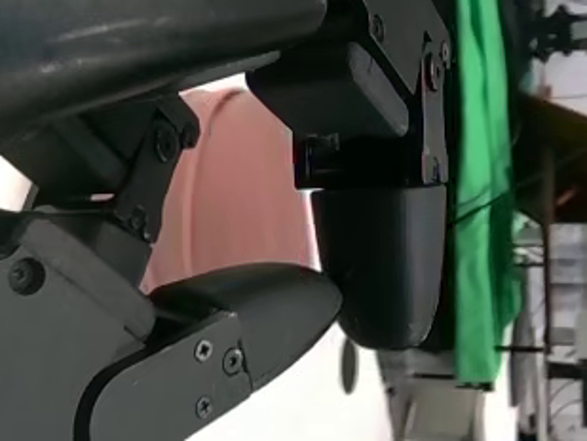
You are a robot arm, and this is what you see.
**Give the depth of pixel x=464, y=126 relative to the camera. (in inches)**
approx. 40.4 in

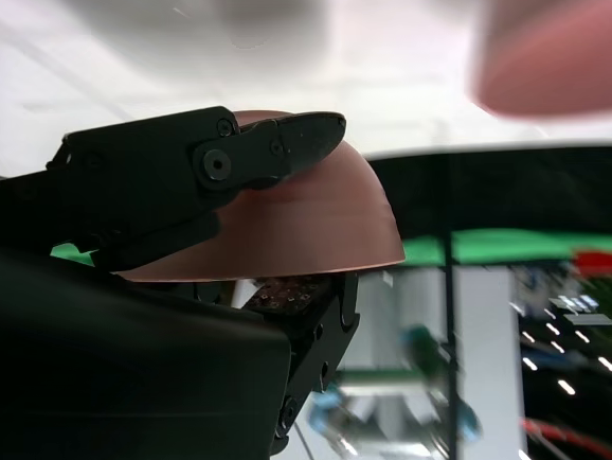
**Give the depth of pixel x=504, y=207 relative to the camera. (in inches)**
approx. 29.0 in

